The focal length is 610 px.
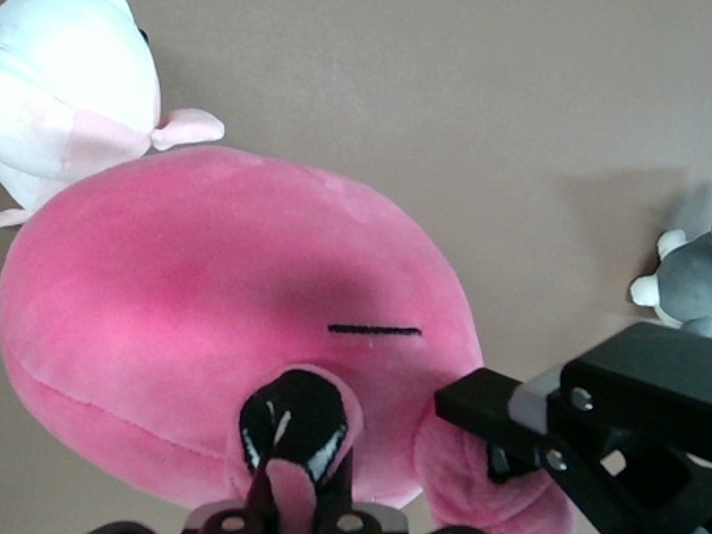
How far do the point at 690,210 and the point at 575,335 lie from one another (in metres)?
0.23

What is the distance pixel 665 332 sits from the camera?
189 mm

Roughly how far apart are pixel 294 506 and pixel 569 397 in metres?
0.09

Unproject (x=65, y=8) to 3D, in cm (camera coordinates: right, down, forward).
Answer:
(-14.0, -12.4, 29.1)

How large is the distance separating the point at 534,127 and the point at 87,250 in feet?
1.81

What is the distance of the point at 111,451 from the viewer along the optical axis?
0.18 meters

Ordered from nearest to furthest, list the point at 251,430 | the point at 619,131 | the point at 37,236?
the point at 251,430 < the point at 37,236 < the point at 619,131

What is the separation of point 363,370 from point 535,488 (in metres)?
0.06

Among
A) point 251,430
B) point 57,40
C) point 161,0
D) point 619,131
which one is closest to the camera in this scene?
point 251,430

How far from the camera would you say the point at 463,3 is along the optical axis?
563 mm

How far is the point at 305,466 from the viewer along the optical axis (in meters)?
0.13

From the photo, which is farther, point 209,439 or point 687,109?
point 687,109

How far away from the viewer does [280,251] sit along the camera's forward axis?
18.1cm

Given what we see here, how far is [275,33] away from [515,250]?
0.35m

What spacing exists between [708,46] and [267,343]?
2.526 ft

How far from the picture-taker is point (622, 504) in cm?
16.3

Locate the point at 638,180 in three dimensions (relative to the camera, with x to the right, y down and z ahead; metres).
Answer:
(0.340, -0.104, 0.741)

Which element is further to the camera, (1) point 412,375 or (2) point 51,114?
(2) point 51,114

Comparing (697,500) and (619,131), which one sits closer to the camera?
(697,500)

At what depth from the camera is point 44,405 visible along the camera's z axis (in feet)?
0.60

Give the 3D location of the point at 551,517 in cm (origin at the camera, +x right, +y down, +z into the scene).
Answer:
(5.6, 7.1, 17.4)

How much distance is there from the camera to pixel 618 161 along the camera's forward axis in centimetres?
71.4

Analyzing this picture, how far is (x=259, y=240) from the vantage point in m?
0.18
